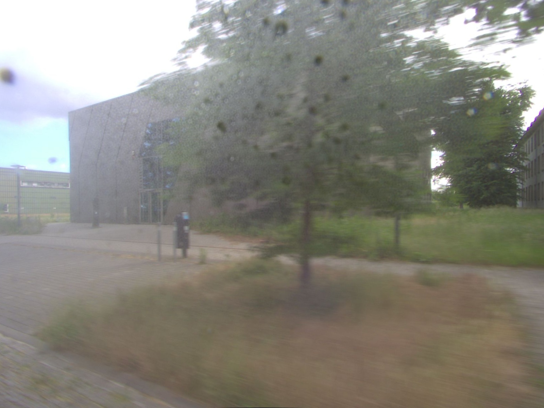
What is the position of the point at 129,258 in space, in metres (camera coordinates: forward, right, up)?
(10.28, -4.48, -1.64)

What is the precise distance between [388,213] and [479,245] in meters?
5.06

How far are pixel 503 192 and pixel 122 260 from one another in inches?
1761

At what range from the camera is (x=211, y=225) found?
1845 cm

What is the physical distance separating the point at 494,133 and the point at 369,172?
1.67 m

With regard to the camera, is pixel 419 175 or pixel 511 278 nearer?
pixel 419 175

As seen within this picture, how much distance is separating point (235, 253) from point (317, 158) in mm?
7087

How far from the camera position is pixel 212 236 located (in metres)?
15.6

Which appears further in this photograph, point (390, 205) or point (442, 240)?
point (442, 240)

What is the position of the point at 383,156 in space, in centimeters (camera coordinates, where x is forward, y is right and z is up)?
(340, 111, 46)

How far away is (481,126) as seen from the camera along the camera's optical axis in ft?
11.1

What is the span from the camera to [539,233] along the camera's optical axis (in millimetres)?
11518

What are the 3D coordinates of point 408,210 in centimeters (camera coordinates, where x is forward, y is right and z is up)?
(471, 189, -9)

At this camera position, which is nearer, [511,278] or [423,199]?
[423,199]

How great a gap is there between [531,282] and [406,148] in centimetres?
490

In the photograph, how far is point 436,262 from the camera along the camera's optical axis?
8510 millimetres

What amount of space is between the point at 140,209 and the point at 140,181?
2095 millimetres

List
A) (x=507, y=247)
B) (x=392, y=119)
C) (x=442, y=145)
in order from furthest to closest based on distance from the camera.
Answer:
(x=507, y=247) > (x=442, y=145) > (x=392, y=119)

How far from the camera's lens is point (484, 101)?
3420 millimetres

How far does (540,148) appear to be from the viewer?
45.4 m

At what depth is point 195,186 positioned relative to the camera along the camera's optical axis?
4.66m

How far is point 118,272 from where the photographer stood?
26.7ft

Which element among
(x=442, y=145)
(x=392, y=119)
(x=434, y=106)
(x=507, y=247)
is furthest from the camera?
(x=507, y=247)
